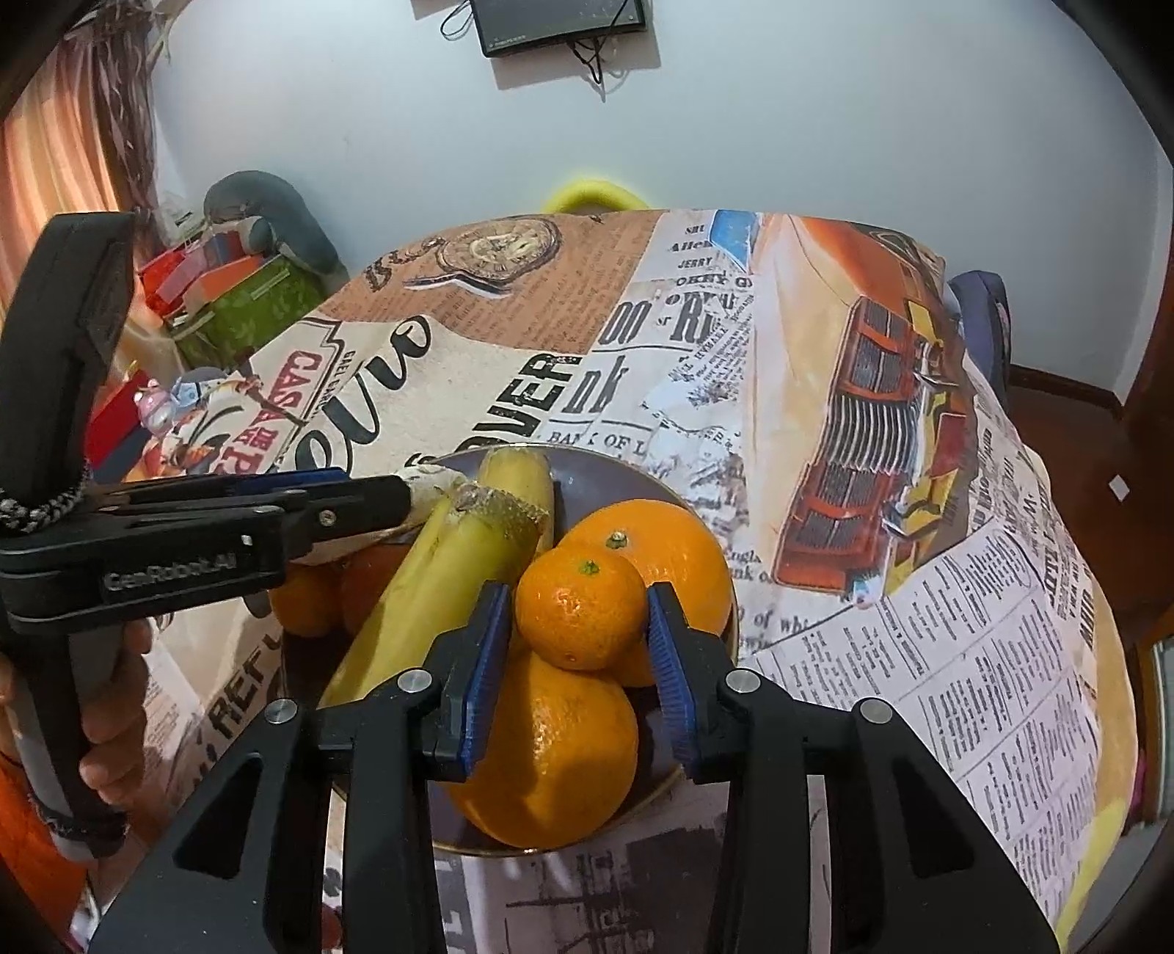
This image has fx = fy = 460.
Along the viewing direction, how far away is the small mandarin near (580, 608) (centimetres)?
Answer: 10.6 centimetres
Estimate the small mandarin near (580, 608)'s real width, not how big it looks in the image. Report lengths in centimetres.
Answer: 3.4 centimetres
